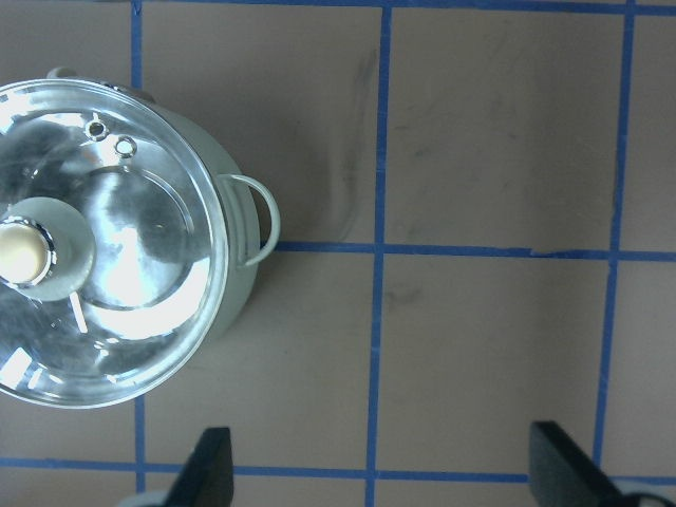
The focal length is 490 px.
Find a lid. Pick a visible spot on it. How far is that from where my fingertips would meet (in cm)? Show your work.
Where the fingertips would meet: pixel (377, 433), depth: about 16.0 cm
Lid: pixel (116, 242), depth: about 41.7 cm
Ahead = object depth - fingertip depth = 41.7 - 16.0 = 25.7 cm
Right of the fingertips: about -20.5 cm
Down from the fingertips: about -6.7 cm
Straight-line distance = sqrt(ahead^2 + right^2 + down^2) = sqrt(25.7^2 + (-20.5)^2 + (-6.7)^2) = 33.6 cm
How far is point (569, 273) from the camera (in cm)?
49.4
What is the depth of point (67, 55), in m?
0.475
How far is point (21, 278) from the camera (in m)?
0.299
